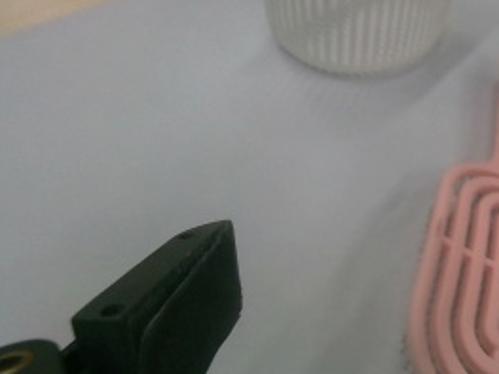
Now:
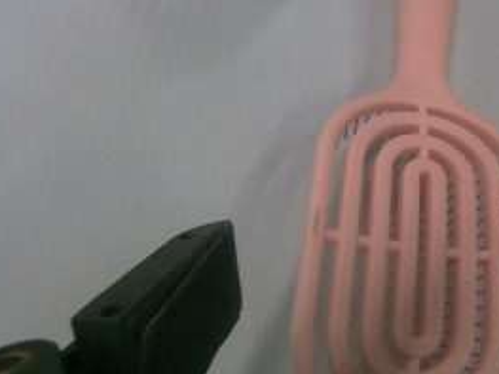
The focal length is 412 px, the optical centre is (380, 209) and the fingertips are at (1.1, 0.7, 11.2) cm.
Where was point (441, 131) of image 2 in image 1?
out of view
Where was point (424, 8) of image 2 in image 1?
out of view
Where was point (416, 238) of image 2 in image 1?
out of view
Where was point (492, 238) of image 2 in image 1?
out of view
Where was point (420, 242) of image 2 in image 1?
out of view
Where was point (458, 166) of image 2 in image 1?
out of view
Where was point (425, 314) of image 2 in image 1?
out of view
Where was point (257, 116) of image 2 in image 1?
[382, 174]
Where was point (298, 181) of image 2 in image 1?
[407, 223]
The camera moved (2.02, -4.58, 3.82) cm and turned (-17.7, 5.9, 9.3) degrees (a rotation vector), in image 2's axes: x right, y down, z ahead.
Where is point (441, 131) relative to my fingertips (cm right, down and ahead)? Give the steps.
Match in image 1: out of view, so can't triangulate
Depth by eye ≈ 14.4 cm
Right of the camera = (x - centre x) · depth / focal length = (441 - 380) · 14.4 / 412 = 2.1 cm
Down from the camera = (y - centre y) · depth / focal length = (131 - 209) · 14.4 / 412 = -2.7 cm
Offset = (right, down, depth) - fingertips = (2.1, -2.7, 14.4) - (1.1, 0.7, 11.2) = (1.0, -3.4, 3.2) cm
Between the fingers? no
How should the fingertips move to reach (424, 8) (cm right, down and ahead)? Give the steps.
Match in image 1: out of view, so can't triangulate
Depth by eye ≈ 16.0 cm
Right of the camera = (x - centre x) · depth / focal length = (424 - 380) · 16.0 / 412 = 1.7 cm
Down from the camera = (y - centre y) · depth / focal length = (8 - 209) · 16.0 / 412 = -7.8 cm
Offset = (right, down, depth) - fingertips = (1.7, -7.8, 16.0) - (1.1, 0.7, 11.2) = (0.6, -8.5, 4.8) cm
Between the fingers? no
